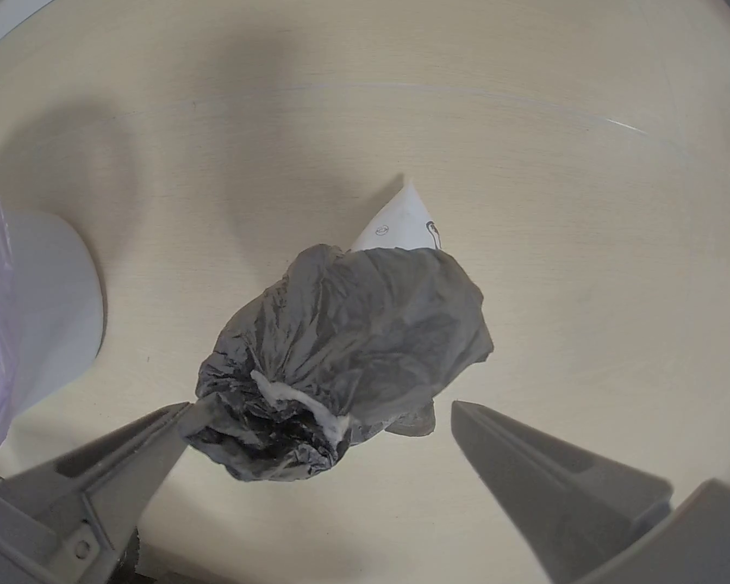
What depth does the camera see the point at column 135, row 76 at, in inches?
6.5 inches.
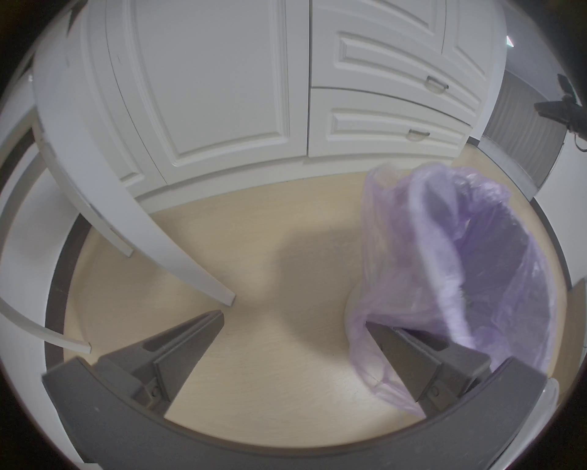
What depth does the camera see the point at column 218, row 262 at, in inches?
13.0 inches.
